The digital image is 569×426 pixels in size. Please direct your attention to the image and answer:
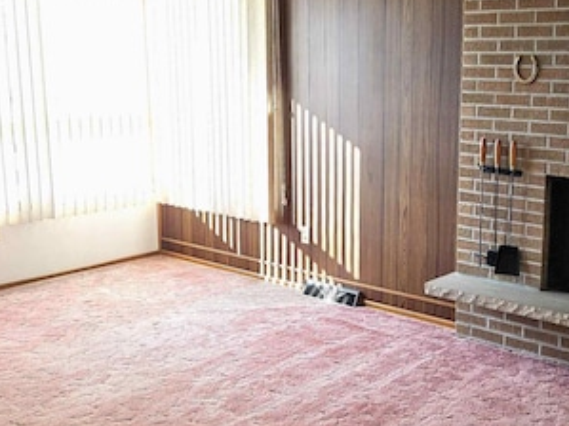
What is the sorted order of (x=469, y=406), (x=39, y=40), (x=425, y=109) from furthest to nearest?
1. (x=39, y=40)
2. (x=425, y=109)
3. (x=469, y=406)

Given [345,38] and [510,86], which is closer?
[510,86]

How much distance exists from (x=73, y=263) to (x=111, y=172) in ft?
2.33

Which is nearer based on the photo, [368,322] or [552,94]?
[552,94]

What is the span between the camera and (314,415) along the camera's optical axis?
325 cm

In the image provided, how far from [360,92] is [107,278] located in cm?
226

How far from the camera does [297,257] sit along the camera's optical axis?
17.0 feet

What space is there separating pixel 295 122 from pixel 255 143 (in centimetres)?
34

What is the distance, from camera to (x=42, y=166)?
5.30 metres

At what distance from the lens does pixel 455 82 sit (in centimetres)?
409

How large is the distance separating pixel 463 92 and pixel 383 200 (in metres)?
0.91

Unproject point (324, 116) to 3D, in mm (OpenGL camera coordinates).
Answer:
(263, 614, -4832)

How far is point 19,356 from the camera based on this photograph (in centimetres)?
408

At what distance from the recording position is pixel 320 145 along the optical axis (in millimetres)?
4880

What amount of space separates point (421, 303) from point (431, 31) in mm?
1582

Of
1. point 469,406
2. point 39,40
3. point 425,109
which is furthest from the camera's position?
point 39,40

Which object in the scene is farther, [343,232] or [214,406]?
[343,232]

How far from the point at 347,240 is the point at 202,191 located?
1.32 m

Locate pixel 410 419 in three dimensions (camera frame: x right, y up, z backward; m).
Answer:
(0.53, -0.87, -3.18)

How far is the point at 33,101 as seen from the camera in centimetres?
521

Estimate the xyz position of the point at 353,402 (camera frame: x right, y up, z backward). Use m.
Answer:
(0.31, -0.84, -3.36)

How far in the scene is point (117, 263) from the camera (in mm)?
5905

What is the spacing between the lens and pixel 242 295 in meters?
5.03
